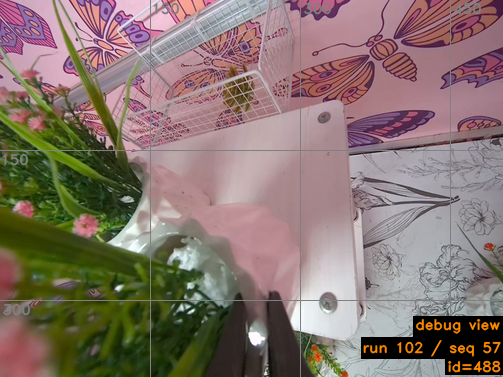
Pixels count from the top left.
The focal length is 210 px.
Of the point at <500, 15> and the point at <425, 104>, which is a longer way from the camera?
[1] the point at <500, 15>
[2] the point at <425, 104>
2
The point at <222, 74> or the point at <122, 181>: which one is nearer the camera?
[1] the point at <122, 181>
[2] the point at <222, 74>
1
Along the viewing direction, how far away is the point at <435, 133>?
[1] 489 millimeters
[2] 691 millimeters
1
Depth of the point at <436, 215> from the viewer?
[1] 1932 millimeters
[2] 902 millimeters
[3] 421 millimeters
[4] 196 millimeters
3
